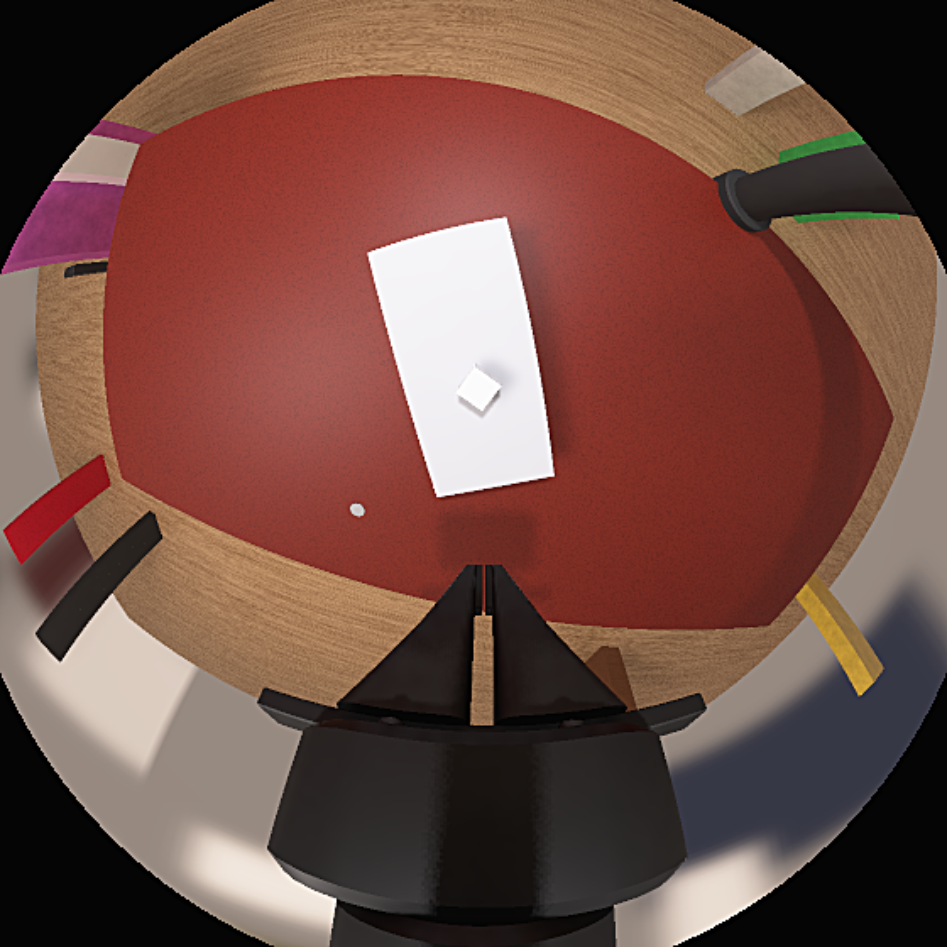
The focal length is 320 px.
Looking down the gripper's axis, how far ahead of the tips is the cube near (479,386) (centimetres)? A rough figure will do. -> 18cm
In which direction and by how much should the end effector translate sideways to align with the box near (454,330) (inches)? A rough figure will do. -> left: 1in
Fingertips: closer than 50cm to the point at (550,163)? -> yes
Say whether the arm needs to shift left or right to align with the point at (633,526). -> right
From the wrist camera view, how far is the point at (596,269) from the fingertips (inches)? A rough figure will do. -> 13in
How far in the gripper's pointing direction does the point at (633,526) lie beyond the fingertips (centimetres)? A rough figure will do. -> 26cm
